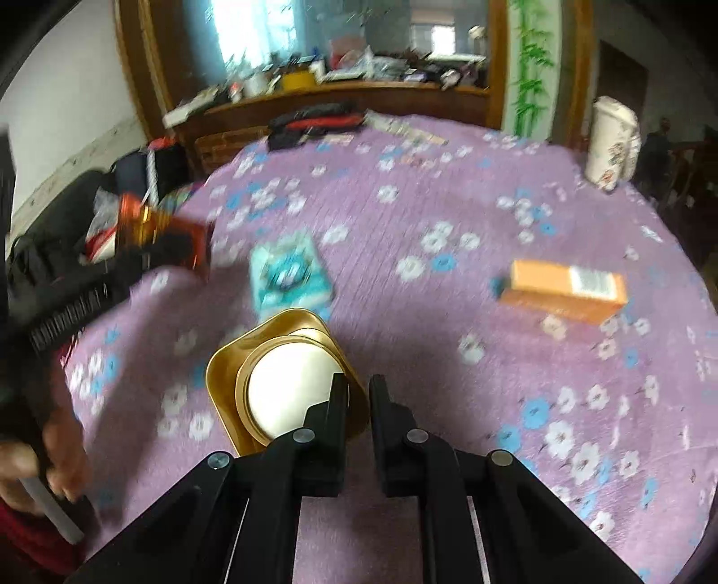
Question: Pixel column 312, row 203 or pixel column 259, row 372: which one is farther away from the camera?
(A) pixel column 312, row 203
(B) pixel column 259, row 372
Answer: (A)

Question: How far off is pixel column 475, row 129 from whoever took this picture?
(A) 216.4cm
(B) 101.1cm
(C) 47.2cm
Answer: (C)

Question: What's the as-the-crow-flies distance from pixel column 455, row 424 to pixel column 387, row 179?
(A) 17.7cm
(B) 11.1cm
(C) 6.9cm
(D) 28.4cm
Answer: (D)

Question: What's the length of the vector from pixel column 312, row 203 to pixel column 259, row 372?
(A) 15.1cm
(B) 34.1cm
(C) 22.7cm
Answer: (C)

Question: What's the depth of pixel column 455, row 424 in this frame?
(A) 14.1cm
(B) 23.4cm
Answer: (A)

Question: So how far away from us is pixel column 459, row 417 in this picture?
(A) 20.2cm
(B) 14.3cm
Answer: (B)

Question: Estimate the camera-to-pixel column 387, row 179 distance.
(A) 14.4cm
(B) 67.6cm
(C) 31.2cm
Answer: (C)

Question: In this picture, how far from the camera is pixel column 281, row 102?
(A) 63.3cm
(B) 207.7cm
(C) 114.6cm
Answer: (A)

